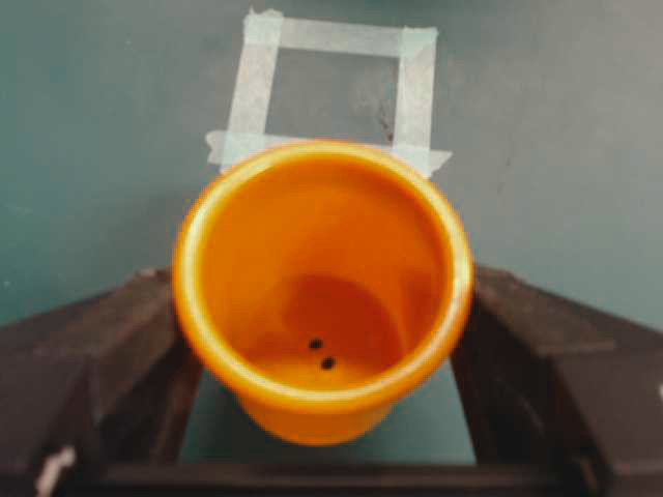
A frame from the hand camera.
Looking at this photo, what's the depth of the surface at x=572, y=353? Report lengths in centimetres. Approx. 9 cm.
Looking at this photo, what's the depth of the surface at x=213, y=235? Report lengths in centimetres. Approx. 13 cm.
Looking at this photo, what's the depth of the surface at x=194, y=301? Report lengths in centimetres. Approx. 12 cm.
